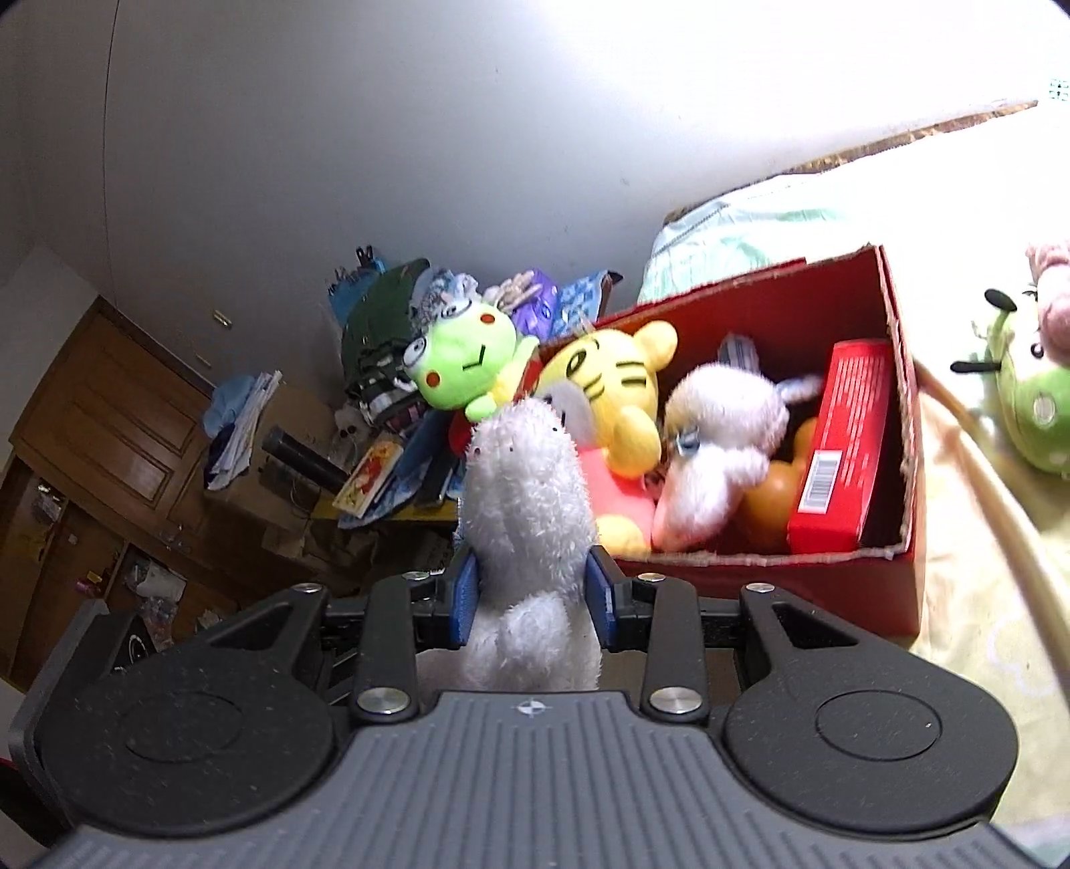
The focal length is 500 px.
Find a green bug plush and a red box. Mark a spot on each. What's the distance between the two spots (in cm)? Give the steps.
Green bug plush: at (469, 360), depth ≈ 57.7 cm
Red box: at (830, 514), depth ≈ 21.6 cm
Difference across the image ≈ 25.6 cm
Depth difference = 57.7 - 21.6 = 36.1 cm
Straight-line distance = √(difference across the image² + depth difference²) = √(25.6² + 36.1²) = 44.3 cm
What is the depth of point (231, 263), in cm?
120.6
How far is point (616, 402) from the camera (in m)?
0.31
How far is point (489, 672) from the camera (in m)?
0.12
